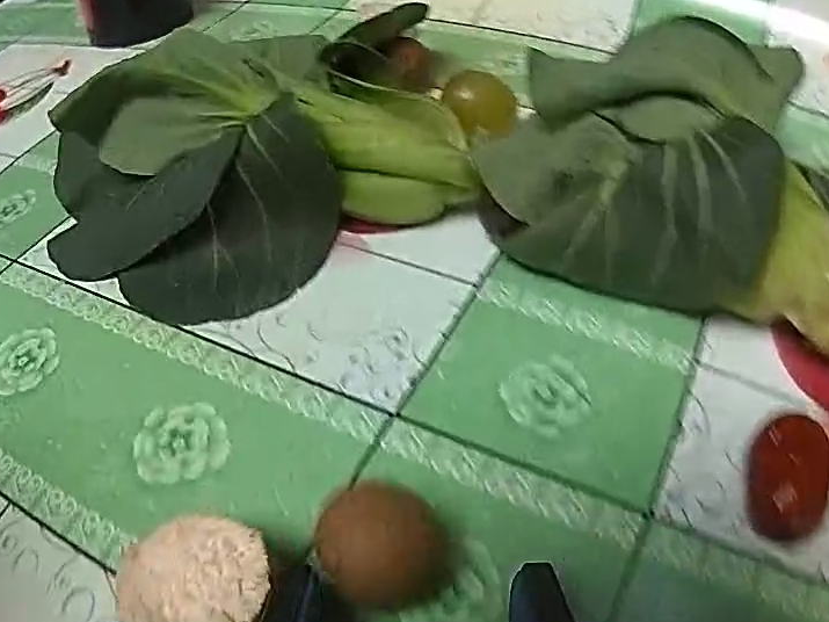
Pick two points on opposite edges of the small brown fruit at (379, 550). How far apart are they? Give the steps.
Actual span ≈ 2.3 cm
Endpoints: (333, 587), (435, 507)
Span in pixels = sqrt((435 - 333)^2 + (587 - 507)^2) = 130 px
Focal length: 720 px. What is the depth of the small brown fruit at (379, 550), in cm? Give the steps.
Distance from the camera = focal length * actual span / span in pixels = 720 * 2.3 / 130 = 12.7 cm
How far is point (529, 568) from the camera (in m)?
0.117
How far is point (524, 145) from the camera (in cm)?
18.1
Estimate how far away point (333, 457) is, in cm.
15.2
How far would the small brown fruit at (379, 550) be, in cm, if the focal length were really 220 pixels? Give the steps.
Distance from the camera = focal length * actual span / span in pixels = 220 * 2.3 / 130 = 3.9 cm
